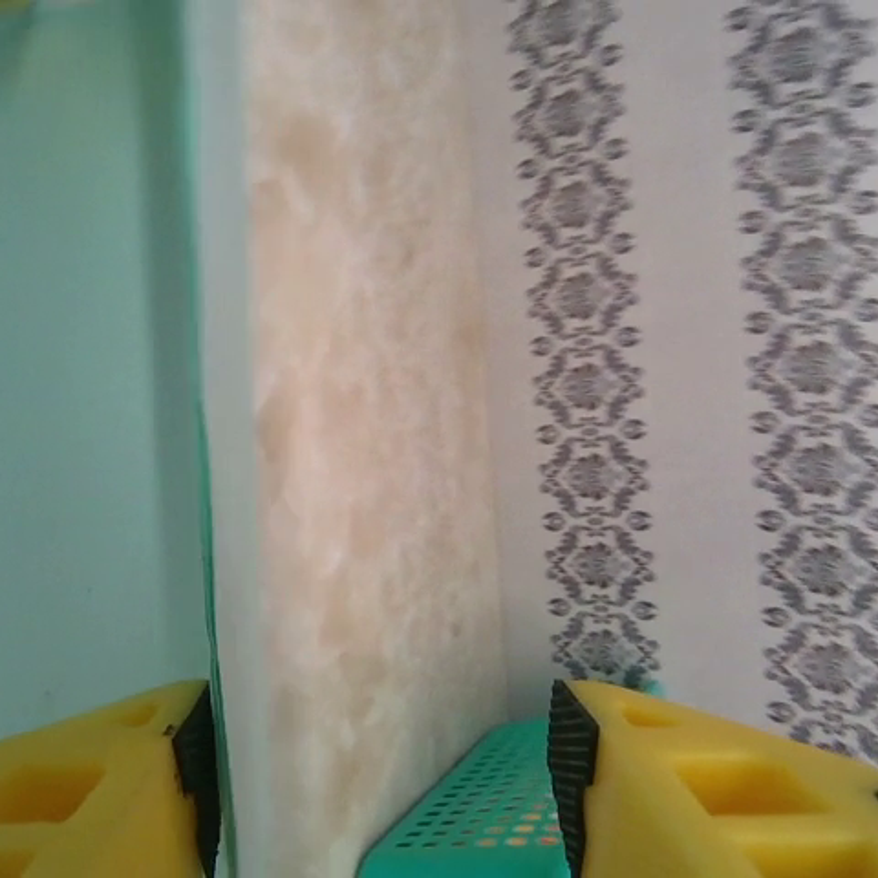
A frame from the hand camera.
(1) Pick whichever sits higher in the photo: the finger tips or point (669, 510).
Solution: Point (669, 510) is higher in the photo.
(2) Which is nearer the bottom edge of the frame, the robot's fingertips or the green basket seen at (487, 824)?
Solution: The green basket seen at (487, 824) is closer to the bottom edge than the robot's fingertips.
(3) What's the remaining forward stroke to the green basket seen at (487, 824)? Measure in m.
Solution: 0.149 m along the approach axis.
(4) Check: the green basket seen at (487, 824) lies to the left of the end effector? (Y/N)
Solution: N
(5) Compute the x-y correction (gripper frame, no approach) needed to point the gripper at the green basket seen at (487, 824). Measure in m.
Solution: Move 0.045 m right and 0.223 m down.
